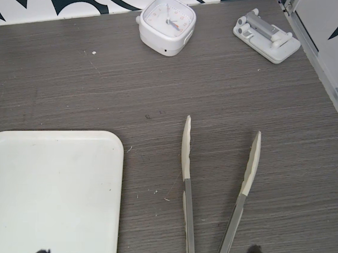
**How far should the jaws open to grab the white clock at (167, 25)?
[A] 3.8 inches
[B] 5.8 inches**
[A] 3.8 inches

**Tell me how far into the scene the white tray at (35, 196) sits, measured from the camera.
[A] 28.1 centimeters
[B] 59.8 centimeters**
[A] 28.1 centimeters

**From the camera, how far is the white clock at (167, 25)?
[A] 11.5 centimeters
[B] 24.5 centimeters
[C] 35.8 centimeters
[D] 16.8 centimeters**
[C] 35.8 centimeters

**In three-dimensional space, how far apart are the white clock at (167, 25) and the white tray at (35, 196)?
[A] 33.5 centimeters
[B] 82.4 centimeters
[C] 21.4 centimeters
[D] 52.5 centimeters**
[A] 33.5 centimeters

